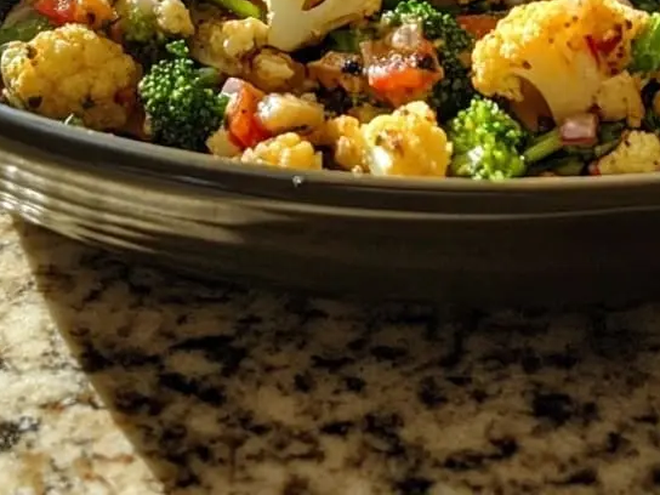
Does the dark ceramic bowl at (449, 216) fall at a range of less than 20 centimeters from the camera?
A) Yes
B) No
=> B
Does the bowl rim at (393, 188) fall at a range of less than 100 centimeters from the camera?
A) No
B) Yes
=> B
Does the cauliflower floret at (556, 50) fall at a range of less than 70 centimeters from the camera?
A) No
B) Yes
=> B
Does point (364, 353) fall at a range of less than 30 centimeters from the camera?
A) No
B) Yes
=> A
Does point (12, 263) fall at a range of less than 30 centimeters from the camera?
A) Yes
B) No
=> B
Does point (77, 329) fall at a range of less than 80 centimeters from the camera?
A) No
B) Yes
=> B
